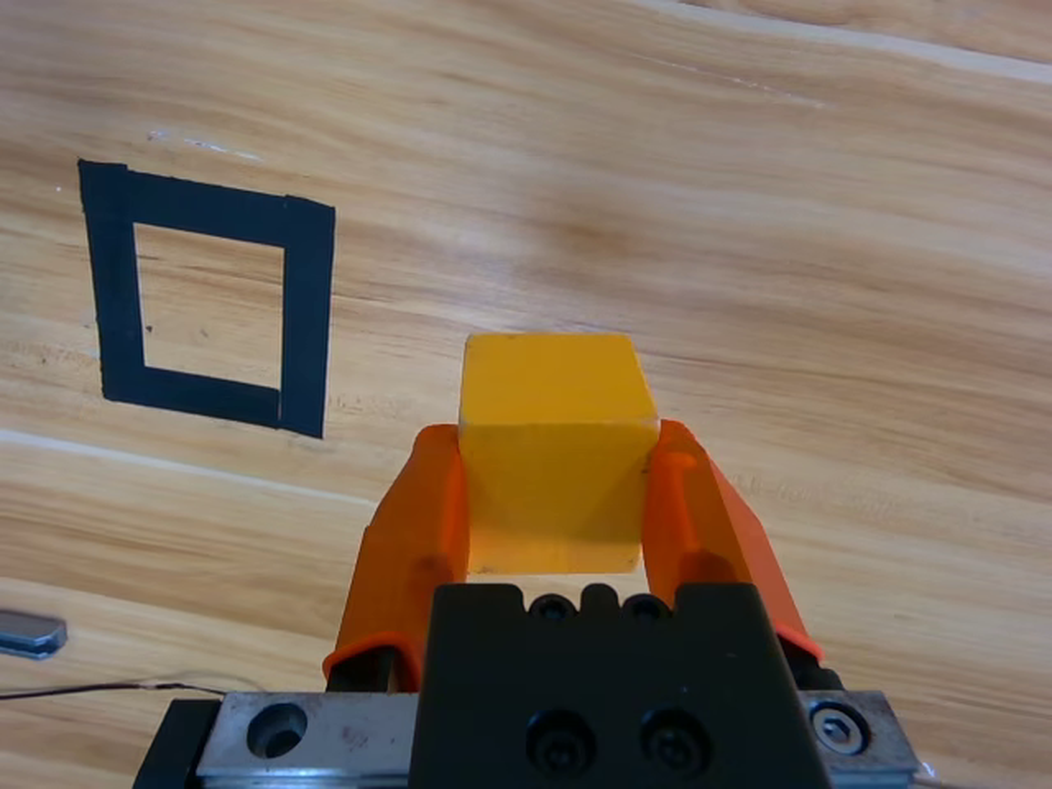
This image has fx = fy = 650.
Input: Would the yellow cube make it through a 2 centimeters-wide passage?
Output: Nope
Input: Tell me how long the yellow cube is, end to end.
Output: Around 5.5 centimeters
